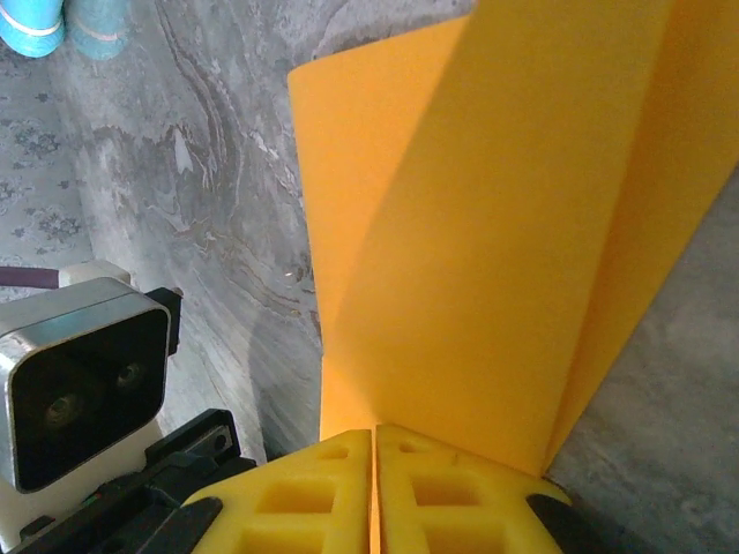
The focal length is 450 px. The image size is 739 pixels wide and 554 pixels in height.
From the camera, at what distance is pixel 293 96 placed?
0.10 m

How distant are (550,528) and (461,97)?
5.7 cm

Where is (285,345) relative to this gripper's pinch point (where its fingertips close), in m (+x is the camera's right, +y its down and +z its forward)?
(-0.027, -0.014, 0.045)

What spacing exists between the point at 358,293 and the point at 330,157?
0.090ft

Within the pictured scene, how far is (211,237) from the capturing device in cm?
17.4

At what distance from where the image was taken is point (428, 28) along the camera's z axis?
6.4 centimetres

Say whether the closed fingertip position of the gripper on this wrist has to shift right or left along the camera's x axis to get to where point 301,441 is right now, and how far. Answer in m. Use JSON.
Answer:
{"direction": "left", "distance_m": 0.023}

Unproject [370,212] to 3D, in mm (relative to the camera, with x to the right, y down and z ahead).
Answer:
(0, -12, 82)

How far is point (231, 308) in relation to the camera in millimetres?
174

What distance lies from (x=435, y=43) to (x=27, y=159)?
715mm

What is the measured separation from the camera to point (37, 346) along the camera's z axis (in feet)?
0.31

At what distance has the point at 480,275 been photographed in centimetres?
6.6

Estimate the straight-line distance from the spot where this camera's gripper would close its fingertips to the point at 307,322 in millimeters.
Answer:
42

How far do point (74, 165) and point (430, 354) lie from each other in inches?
25.25

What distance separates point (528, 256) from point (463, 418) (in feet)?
0.10

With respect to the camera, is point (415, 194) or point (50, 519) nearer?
point (415, 194)

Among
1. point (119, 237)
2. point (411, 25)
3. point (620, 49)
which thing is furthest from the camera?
point (119, 237)

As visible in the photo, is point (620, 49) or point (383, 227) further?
point (383, 227)

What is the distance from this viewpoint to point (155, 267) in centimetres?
28.3

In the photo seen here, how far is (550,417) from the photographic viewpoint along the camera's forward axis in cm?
6.3

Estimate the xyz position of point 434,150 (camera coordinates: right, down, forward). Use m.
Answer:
(0.010, -0.019, 0.067)

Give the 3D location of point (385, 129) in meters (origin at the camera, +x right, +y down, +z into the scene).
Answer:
(0.002, -0.024, 0.074)

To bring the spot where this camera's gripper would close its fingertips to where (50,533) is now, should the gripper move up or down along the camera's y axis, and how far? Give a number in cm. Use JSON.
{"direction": "down", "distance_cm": 3.4}

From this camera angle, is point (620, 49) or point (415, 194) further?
point (415, 194)

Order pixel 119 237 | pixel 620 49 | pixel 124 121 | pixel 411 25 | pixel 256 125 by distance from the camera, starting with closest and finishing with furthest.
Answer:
1. pixel 620 49
2. pixel 411 25
3. pixel 256 125
4. pixel 124 121
5. pixel 119 237

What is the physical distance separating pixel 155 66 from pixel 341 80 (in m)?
0.14

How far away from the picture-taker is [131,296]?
0.12m
